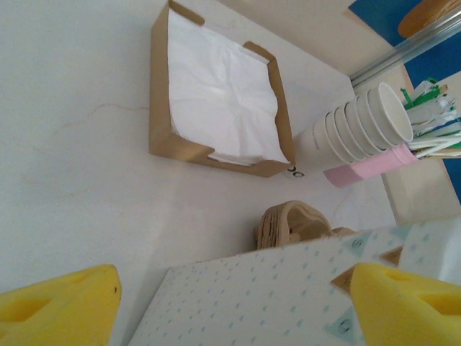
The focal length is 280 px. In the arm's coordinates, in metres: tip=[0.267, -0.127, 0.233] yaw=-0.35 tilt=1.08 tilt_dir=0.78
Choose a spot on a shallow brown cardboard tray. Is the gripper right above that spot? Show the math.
Shallow brown cardboard tray: pixel (166, 143)
Where the gripper would land: (80, 303)
Error right in the image ≈ 0.046 m
Error up in the image ≈ 0.165 m
Image right, in the arm's axes = (cos(yaw), sin(yaw)) = (cos(-0.35), sin(-0.35)) = (0.939, -0.343)
Image up, in the arm's axes = (-sin(yaw), cos(yaw)) = (0.343, 0.939)
Move = error right × image right + error up × image up = 0.046 × (0.939, -0.343) + 0.165 × (0.343, 0.939) = (0.100, 0.139) m
Target = tip + move = (0.267, -0.127) + (0.100, 0.139) = (0.367, 0.012) m
Distance to move = √(0.100² + 0.139²) = 0.171 m
Lined up (within 0.02 m)? 0.171 ≥ 0.02, so no
